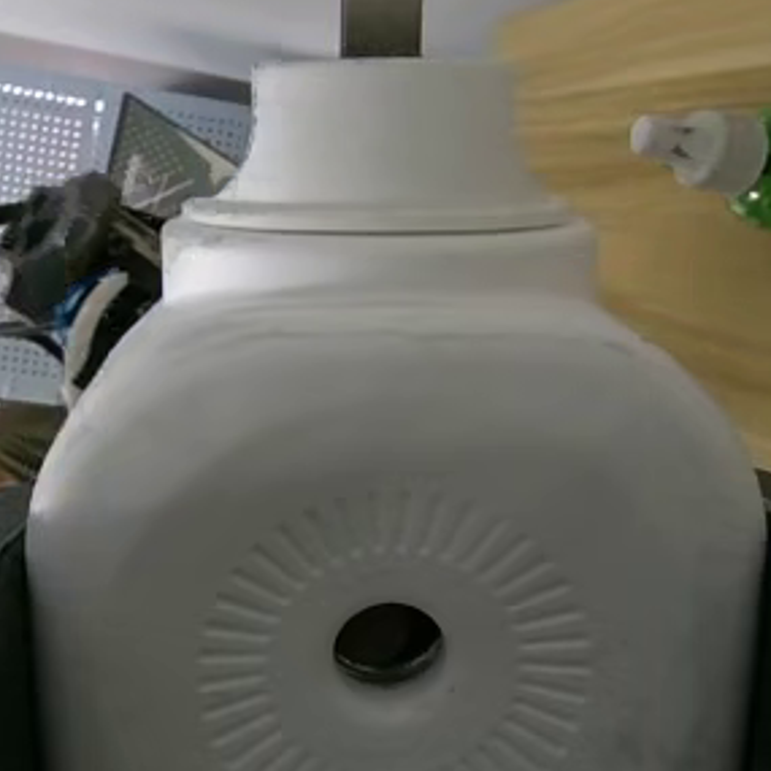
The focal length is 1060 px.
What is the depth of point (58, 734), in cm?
8.0
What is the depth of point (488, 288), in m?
0.078
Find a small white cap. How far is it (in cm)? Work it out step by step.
Location: (718, 147)
Edges: (637, 152), (766, 152)
Apparent span = 766 - 637 = 129 px
Actual span ≈ 4.2 cm
Depth = focal length × actual span / apparent span = 1060 × 4.2 / 129 = 34.5 cm
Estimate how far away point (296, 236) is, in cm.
7.8
